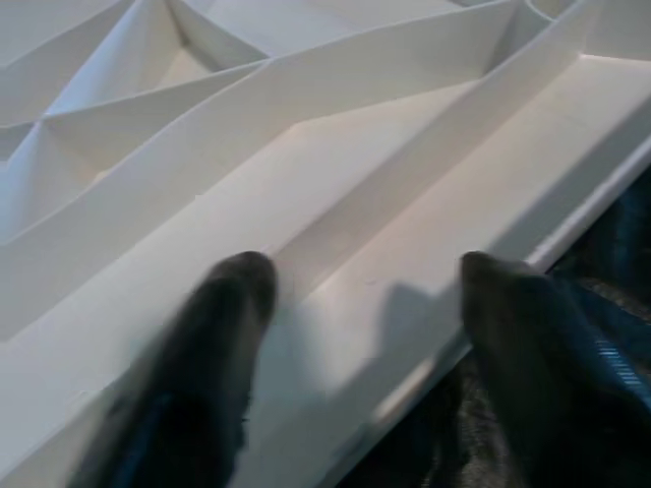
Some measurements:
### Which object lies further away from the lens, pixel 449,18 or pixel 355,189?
Pixel 449,18

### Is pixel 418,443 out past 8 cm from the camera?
Yes

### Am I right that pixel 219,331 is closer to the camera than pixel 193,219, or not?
Yes

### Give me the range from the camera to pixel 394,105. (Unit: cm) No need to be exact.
About 17 cm

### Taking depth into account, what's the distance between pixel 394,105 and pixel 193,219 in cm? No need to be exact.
About 9 cm

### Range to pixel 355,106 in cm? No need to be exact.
About 17 cm

